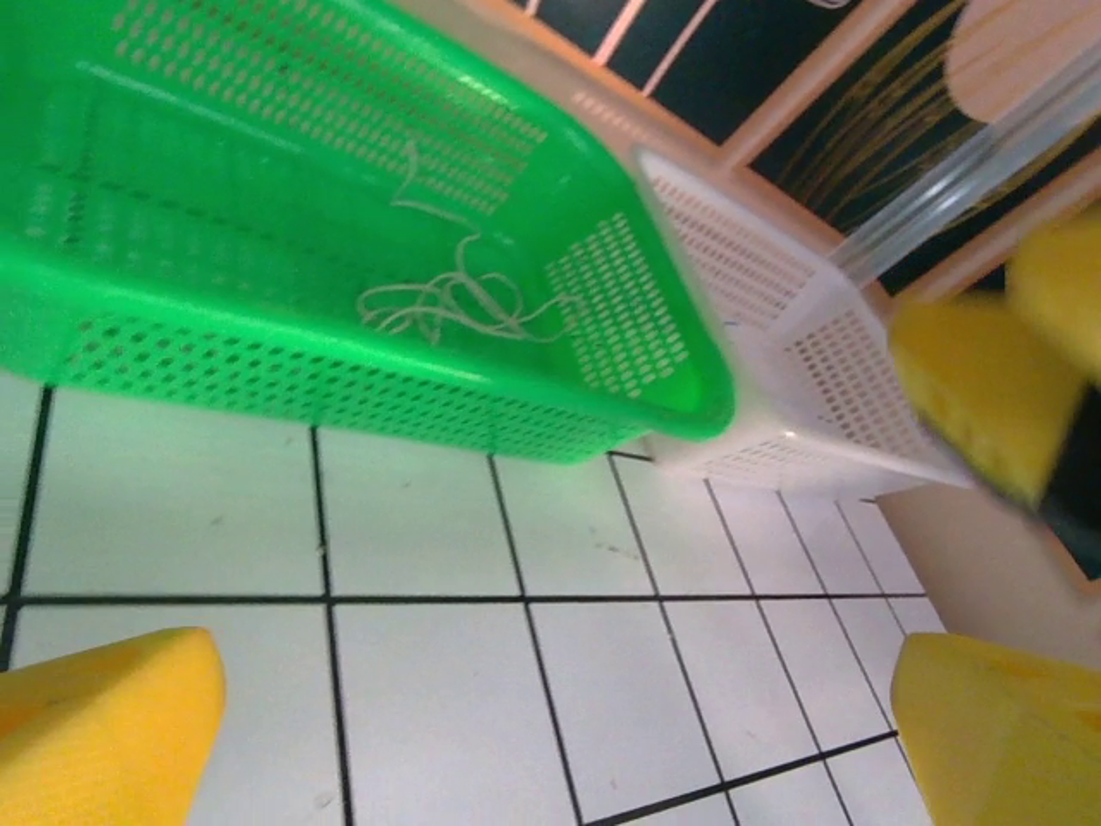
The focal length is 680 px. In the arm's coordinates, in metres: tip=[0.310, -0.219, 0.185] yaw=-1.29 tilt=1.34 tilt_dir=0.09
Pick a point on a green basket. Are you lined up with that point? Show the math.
Green basket: pixel (296, 210)
Spot straight below the gripper: below the picture
Gap right in the picture ~ -0.059 m
Gap up in the picture ~ 0.307 m
Picture right, in the arm's axes = (cos(yaw), sin(yaw)) = (cos(-1.29), sin(-1.29)) = (0.277, -0.961)
Picture up, in the arm's axes = (-sin(yaw), cos(yaw)) = (0.961, 0.277)
Move = gap right * picture right + gap up * picture up = -0.059 * (0.277, -0.961) + 0.307 * (0.961, 0.277) = (0.279, 0.142) m
Goal = tip + move = (0.310, -0.219) + (0.279, 0.142) = (0.589, -0.077) m
Length of the move = sqrt(0.279**2 + 0.142**2) = 0.313 m
Lined up (within 0.02 m)? 0.313 >= 0.02, so no
